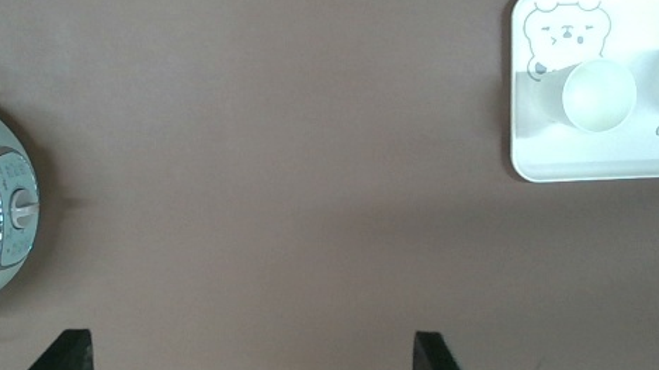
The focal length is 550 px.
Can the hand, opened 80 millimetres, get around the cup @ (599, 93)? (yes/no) no
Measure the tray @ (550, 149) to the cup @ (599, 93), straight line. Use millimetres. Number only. 92
